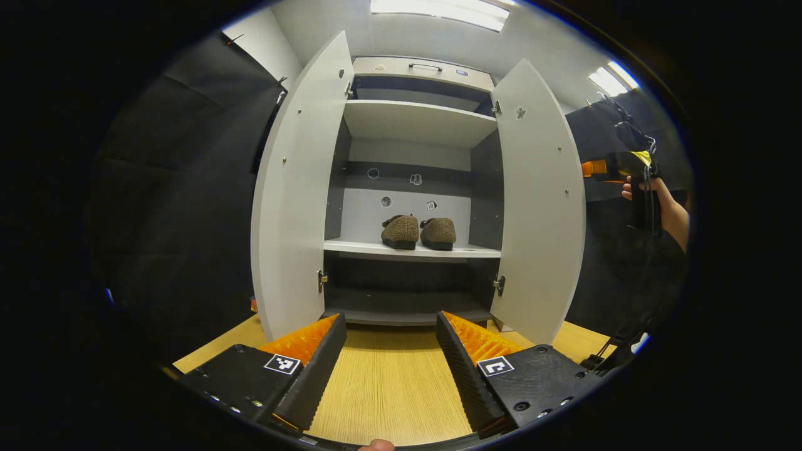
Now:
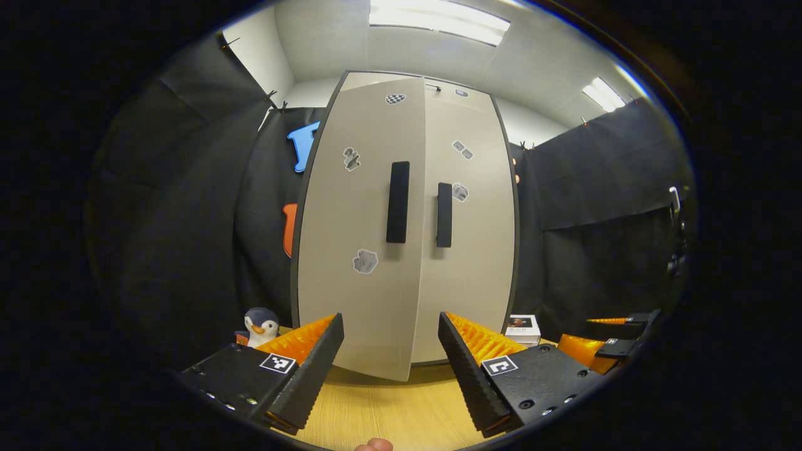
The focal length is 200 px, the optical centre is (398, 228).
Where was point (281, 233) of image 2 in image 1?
hidden
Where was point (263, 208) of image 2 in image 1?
hidden
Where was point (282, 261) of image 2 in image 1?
hidden
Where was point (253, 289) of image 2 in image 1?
hidden
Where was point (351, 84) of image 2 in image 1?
[359, 69]
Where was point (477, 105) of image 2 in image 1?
[477, 83]
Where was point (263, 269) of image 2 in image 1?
hidden
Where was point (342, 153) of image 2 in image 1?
moved
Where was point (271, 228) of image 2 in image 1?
hidden
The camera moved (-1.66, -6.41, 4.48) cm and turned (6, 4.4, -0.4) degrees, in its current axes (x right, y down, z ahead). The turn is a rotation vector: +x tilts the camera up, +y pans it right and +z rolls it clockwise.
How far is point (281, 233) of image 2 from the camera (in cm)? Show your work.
Same point in image 1: hidden, so can't triangulate
Estimated depth ≈ 79.5 cm
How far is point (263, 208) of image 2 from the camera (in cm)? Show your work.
Same point in image 1: hidden, so can't triangulate
Estimated depth ≈ 76.5 cm
